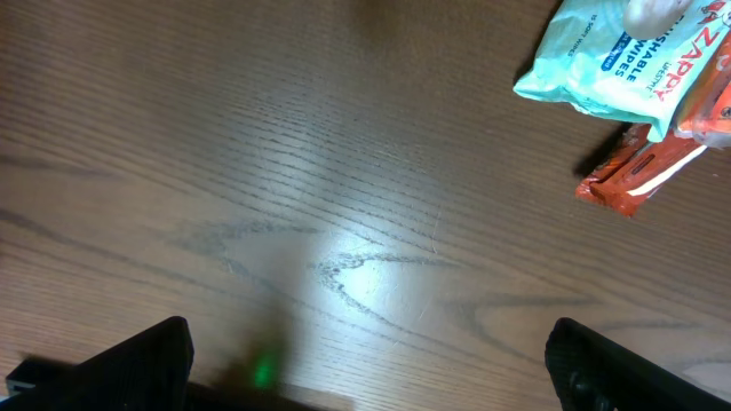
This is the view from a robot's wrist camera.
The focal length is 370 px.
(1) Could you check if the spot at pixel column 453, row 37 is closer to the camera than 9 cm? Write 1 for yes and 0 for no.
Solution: 0
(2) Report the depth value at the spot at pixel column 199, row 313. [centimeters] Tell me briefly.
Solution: Approximately 30.3 cm.
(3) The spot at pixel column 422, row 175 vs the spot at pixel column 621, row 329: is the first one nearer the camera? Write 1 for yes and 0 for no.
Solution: 1
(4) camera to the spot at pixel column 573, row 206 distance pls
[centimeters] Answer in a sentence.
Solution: The spot at pixel column 573, row 206 sits about 25.0 cm away.
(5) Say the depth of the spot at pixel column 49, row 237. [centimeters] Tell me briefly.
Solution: Close to 27.6 cm.
